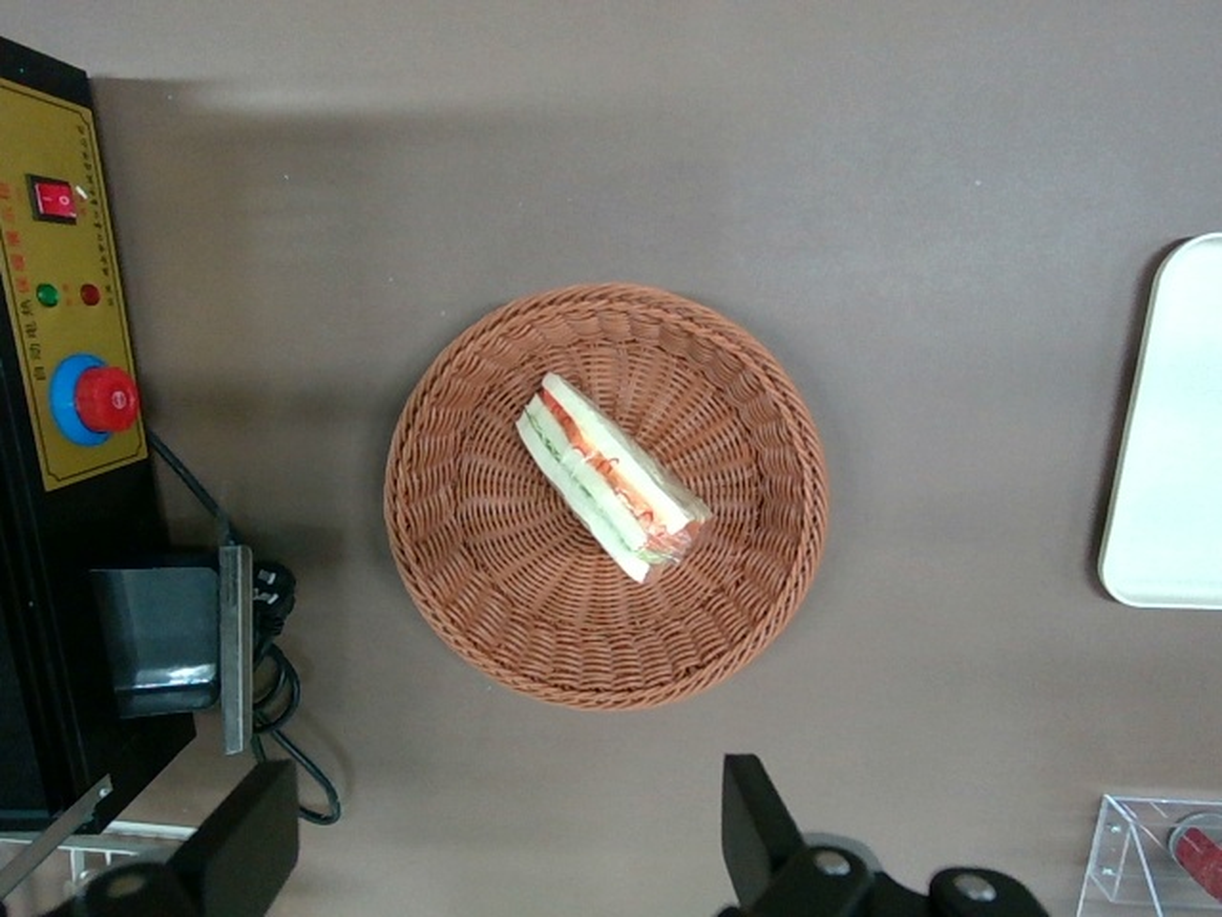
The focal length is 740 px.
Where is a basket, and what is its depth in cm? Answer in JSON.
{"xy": [459, 593], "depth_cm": 52.8}
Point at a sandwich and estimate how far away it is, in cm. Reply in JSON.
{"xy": [608, 474], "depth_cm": 43.8}
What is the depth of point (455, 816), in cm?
61.3
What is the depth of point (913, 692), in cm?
57.7
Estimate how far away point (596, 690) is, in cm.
52.8
